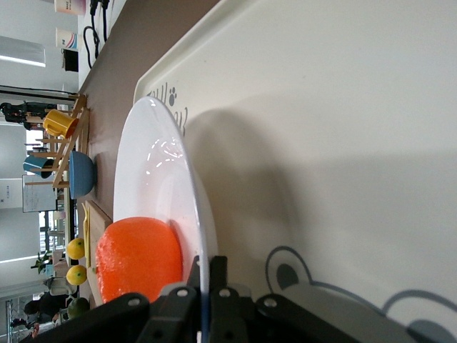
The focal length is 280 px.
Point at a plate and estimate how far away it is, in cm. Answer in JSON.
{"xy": [153, 179], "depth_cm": 26.8}
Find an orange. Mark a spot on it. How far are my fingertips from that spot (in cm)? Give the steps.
Where the fingertips would meet: pixel (212, 273), depth ≈ 16.4 cm
Orange: pixel (137, 258), depth ≈ 20.2 cm
Ahead = object depth - fingertip depth = 20.2 - 16.4 = 3.8 cm
Right of the fingertips ≈ -5.7 cm
Down from the fingertips ≈ 0.3 cm
Total distance = sqrt(ahead^2 + right^2 + down^2) = sqrt(3.8^2 + (-5.7)^2 + 0.3^2) = 6.9 cm
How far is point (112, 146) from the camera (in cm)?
54.1
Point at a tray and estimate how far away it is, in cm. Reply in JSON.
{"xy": [343, 143], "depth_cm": 12.1}
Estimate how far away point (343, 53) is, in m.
0.120
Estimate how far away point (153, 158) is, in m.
0.258
